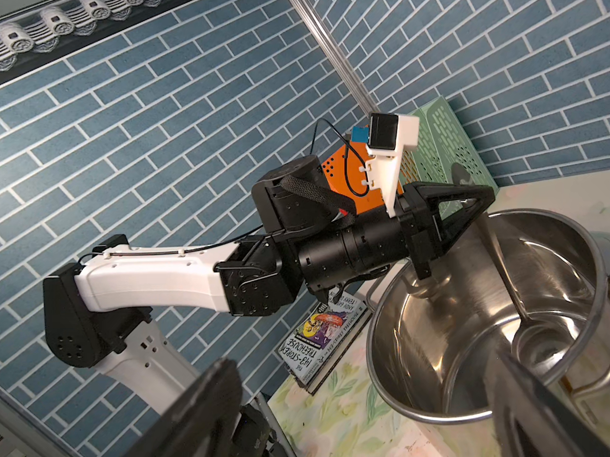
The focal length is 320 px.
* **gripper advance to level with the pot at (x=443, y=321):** 0.28 m
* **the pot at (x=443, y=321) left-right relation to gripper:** right
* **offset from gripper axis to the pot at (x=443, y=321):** right: 0.13 m and down: 0.29 m
